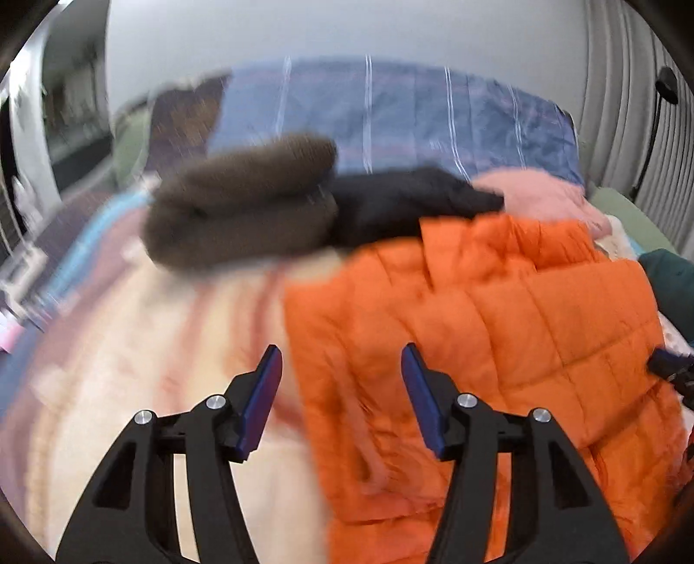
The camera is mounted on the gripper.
What's the range from the camera to the spot at <378, 162> (cm)?
81.6
Camera-to-spot at <458, 323> range (cm)?
16.6
Taking 10 cm as the threshold, is the spot at <190, 254> beyond it from the camera?
yes
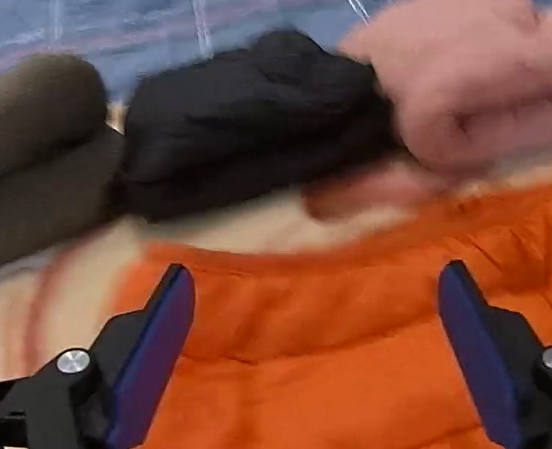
What's the range from the camera to the spot at <262, 204> (cm)?
36.7
Camera-to-spot at <318, 69> range (cm)?
38.7
Taking 60 cm as the threshold, is the spot at <260, 116> beyond it from the camera?
no
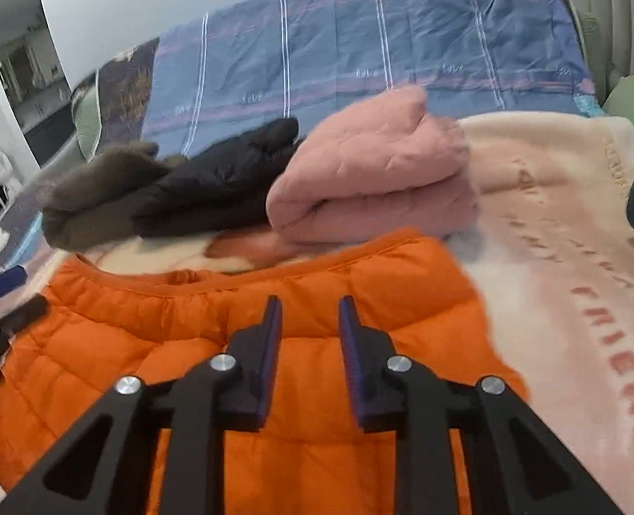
What's the range from the camera to the spot at <414, 429> (cm)?
5.9
Camera-to-spot at <148, 121> range (cm)?
95.3
Taking 300 cm as the threshold, is the spot at <109, 140> beyond it from the camera?
no
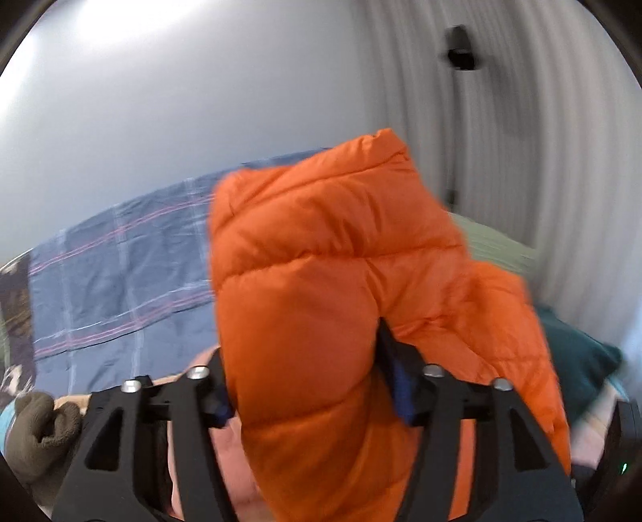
What's the range from the camera to the spot at <284, 107> (cm)?
95.4
Camera-to-spot at <268, 119> range (cm)?
94.2
Taking 40 cm as the threshold, is the spot at <228, 114> beyond it from the camera?
yes
